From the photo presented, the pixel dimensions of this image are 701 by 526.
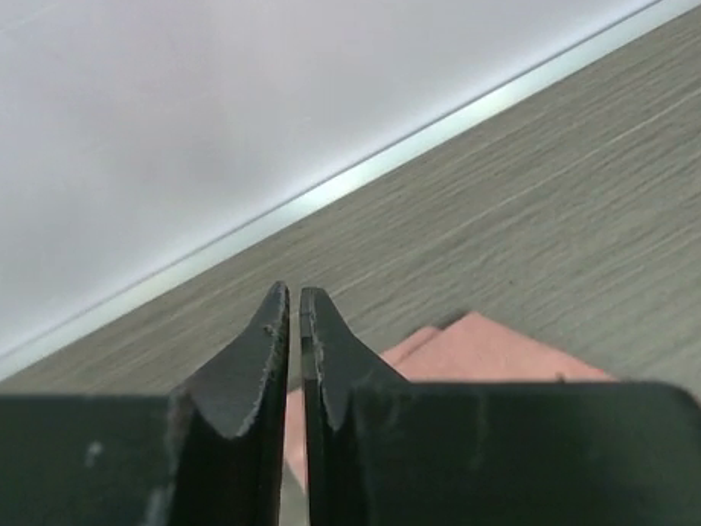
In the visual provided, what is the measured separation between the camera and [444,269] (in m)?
0.285

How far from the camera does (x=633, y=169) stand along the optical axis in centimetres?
28.6

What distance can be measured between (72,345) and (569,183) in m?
0.257

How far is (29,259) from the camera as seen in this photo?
0.244 meters

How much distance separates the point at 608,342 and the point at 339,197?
13.9cm

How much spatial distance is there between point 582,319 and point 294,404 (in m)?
0.132

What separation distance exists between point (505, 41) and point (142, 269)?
207mm

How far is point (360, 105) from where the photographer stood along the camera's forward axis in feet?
0.874

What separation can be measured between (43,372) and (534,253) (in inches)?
9.71

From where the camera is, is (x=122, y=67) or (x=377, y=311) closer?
(x=122, y=67)

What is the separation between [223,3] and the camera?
17.5 centimetres

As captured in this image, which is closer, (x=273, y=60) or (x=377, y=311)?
(x=273, y=60)

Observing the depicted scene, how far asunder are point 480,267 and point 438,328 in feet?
0.115

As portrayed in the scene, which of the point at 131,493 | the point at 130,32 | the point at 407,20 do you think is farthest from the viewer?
the point at 407,20

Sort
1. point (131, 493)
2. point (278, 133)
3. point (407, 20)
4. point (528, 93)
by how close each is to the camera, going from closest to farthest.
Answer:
point (131, 493) < point (407, 20) < point (278, 133) < point (528, 93)

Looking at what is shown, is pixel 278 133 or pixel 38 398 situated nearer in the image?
pixel 38 398

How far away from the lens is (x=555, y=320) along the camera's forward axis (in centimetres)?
27.3

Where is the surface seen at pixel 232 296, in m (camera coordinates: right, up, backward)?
(-0.058, -0.016, -0.294)

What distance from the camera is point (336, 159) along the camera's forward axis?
0.296 metres

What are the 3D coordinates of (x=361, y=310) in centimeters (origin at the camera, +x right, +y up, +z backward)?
(0.5, -2.2, -28.4)

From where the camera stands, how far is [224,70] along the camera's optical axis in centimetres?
20.2

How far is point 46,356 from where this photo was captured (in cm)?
29.6

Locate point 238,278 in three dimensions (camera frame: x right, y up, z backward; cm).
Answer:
(-5.6, -0.7, -29.5)
